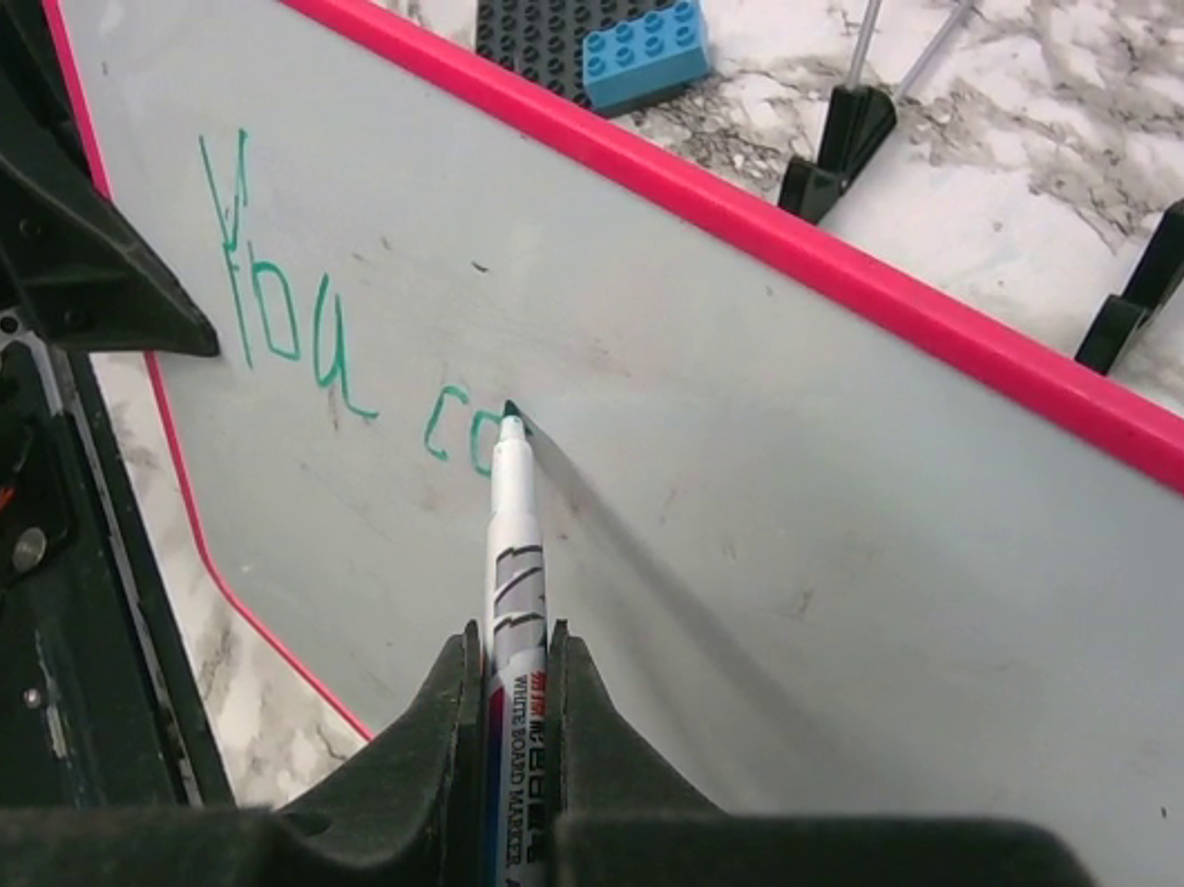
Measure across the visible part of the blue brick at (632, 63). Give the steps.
Physical size ~ 6.7 cm
Opposite edges: (583, 82), (707, 36)
Apparent size = sqrt((707 - 583)**2 + (82 - 36)**2) = 132 px
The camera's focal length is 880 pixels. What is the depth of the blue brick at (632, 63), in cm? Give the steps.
Distance from the camera = focal length * physical size / apparent size = 880 * 6.7 / 132 = 44.7 cm
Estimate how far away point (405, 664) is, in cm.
28.9
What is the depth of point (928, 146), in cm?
39.8
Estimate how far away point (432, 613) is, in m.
0.257
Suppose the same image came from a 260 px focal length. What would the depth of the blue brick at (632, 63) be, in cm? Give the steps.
Distance from the camera = focal length * physical size / apparent size = 260 * 6.7 / 132 = 13.2 cm
